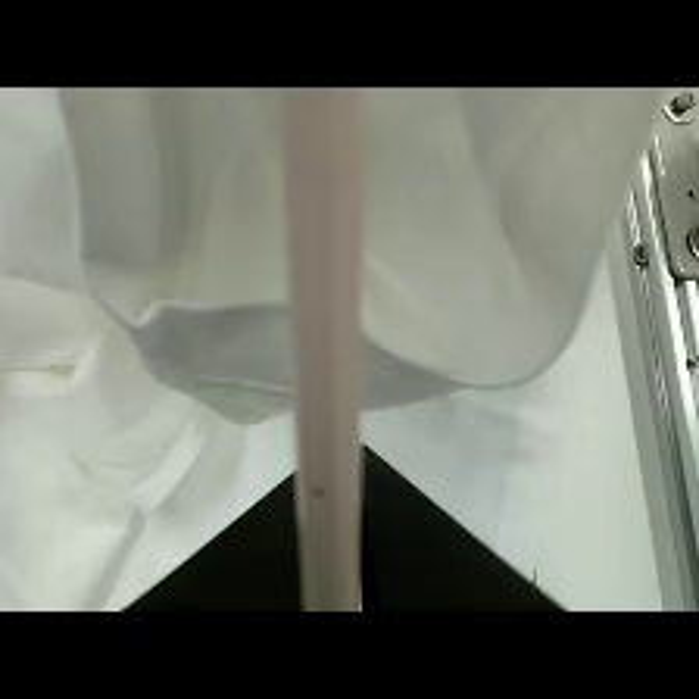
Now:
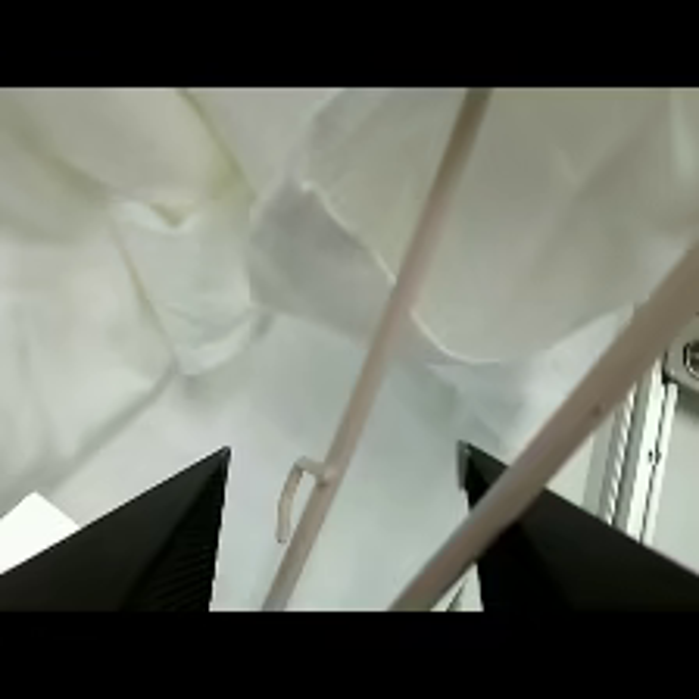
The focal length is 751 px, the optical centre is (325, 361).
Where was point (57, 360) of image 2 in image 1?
[20, 549]
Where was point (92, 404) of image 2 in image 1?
[72, 575]
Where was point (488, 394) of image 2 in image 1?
[486, 380]
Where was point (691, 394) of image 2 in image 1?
out of view
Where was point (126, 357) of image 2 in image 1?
[88, 515]
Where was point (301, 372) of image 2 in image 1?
[275, 448]
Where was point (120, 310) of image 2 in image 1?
[63, 472]
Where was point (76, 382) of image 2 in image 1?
[48, 561]
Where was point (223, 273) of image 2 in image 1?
[153, 387]
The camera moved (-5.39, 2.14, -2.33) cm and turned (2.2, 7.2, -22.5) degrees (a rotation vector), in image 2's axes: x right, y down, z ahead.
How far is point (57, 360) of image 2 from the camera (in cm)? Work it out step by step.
Match in image 1: (20, 549)
Lens distortion: small
With the camera's turn undone = (20, 549) rotated by (-2.2, -7.2, 22.5) degrees = (-157, 432)
Shift in x = -157 − 57 = -214 px
Pixels from centre = -157 − 325 = -482 px
Depth = (focal length × move right − pixels from centre × move ahead) ÷ shift = (751 × (-5.39) − (-482) × (-2.33)) ÷ (-214) = (-4047.89 − 1123.06) ÷ (-214) = -5170.95 ÷ (-214) = 24.2 cm
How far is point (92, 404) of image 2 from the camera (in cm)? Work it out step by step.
Match in image 1: (72, 575)
Lens distortion: small
With the camera's turn undone = (72, 575) rotated by (-2.2, -7.2, 22.5) degrees = (-114, 479)
Shift in x = -114 − 92 = -206 px
Pixels from centre = -114 − 325 = -439 px
Depth = (focal length × move right − pixels from centre × move ahead) ÷ shift = (751 × (-5.39) − (-439) × (-2.33)) ÷ (-206) = (-4047.89 − 1022.87) ÷ (-206) = -5070.76 ÷ (-206) = 24.6 cm
